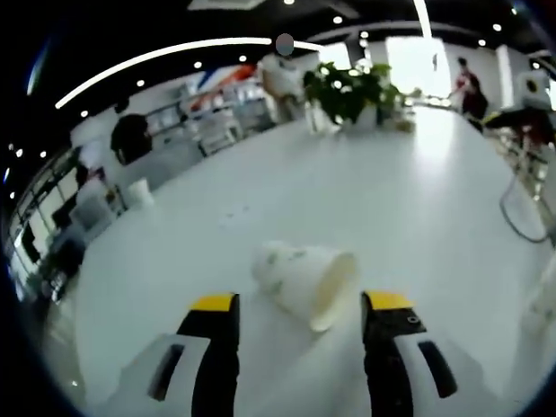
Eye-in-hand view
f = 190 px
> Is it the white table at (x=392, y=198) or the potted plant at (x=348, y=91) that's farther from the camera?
potted plant
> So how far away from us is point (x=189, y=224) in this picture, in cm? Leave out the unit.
39.1
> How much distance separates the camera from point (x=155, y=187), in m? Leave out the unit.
0.768
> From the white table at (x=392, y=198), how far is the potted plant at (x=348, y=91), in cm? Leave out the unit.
43.9
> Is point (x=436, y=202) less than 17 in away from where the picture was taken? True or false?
true
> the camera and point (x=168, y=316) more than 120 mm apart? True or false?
true
